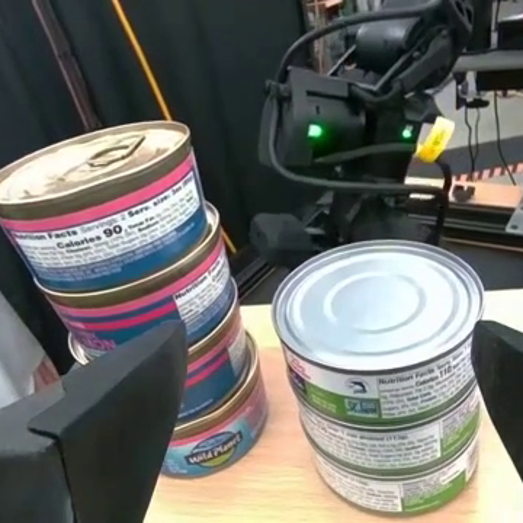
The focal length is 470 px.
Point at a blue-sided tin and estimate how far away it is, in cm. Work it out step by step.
Location: (185, 292)
Edge pixels: (75, 337), (226, 261)
Apparent size = sqrt((226 - 75)^2 + (337 - 261)^2) = 169 px
Real size ≈ 7.5 cm
Depth = focal length * real size / apparent size = 470 * 7.5 / 169 = 20.9 cm
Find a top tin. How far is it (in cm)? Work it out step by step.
Location: (378, 305)
Edge pixels: (272, 305), (481, 305)
Apparent size = 481 - 272 = 209 px
Real size ≈ 8.5 cm
Depth = focal length * real size / apparent size = 470 * 8.5 / 209 = 19.1 cm
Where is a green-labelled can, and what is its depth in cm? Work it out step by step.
Location: (378, 451)
Edge pixels: (310, 442), (477, 430)
Apparent size = sqrt((477 - 310)^2 + (442 - 430)^2) = 167 px
Real size ≈ 7.3 cm
Depth = focal length * real size / apparent size = 470 * 7.3 / 167 = 20.5 cm
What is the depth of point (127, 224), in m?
0.175
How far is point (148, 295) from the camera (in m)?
0.190
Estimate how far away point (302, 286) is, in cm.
21.5
